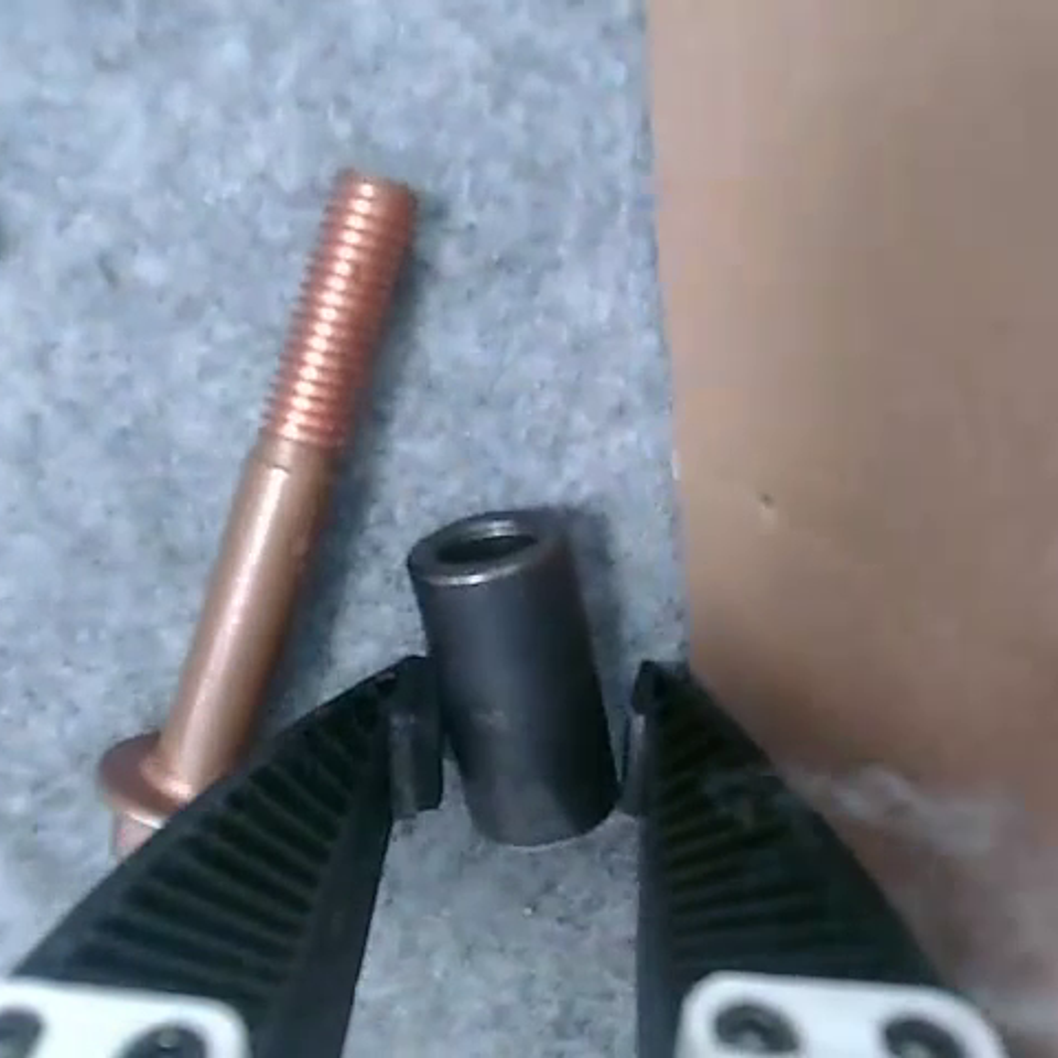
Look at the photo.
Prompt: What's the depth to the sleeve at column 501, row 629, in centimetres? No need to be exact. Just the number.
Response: 10

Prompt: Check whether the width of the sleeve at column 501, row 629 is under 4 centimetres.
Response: yes

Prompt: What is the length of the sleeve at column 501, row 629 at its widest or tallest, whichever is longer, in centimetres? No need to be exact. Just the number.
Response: 4

